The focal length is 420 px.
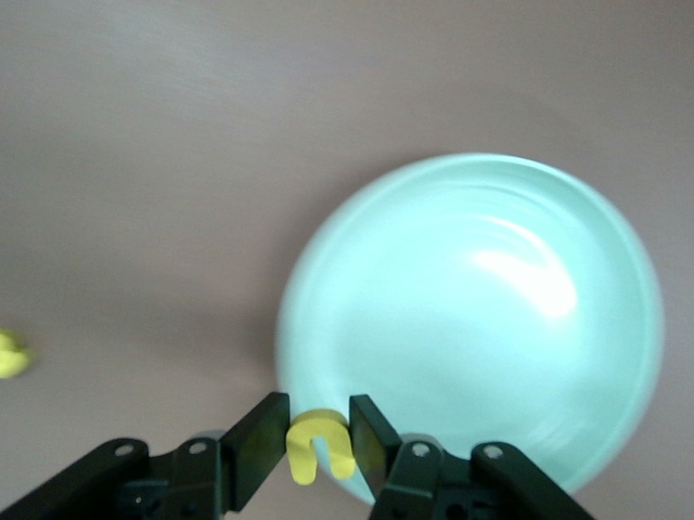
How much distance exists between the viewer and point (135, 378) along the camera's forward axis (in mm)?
230

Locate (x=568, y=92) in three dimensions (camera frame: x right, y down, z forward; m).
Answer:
(0.122, -0.094, 0.231)

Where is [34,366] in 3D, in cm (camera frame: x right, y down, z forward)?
(-17.1, 5.7, 22.5)

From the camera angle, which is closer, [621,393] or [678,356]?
[621,393]

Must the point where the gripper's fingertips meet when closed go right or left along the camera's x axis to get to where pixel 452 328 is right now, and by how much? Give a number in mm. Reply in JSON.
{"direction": "right", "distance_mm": 69}

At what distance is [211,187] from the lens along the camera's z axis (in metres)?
0.222

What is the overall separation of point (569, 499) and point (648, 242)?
0.696ft

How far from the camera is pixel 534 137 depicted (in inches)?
9.14

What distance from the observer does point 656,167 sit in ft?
0.788

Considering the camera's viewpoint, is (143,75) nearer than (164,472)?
No

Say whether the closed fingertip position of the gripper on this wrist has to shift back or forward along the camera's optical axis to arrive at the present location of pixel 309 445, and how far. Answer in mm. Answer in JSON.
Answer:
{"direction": "back", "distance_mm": 24}

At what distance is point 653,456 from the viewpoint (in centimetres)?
26.2

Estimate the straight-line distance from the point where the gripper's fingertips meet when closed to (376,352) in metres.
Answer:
0.075

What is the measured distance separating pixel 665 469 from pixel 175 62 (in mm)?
375

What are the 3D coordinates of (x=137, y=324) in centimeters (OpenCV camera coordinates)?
(-11.6, 3.4, 22.7)

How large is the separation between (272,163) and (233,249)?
51 millimetres

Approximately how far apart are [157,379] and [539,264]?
0.223 m

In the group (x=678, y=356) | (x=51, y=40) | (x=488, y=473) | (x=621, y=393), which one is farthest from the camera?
(x=678, y=356)

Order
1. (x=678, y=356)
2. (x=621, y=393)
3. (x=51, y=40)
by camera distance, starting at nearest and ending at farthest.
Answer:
(x=51, y=40)
(x=621, y=393)
(x=678, y=356)

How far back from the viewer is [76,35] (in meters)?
0.208

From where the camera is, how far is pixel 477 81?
0.742ft

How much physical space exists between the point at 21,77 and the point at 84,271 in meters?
0.101

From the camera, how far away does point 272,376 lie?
236 millimetres

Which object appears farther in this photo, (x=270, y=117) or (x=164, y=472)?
(x=270, y=117)

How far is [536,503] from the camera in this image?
0.087m

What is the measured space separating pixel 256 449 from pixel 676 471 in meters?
0.285

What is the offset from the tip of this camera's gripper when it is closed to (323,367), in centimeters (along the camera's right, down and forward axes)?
(-0.3, -0.2, 6.5)
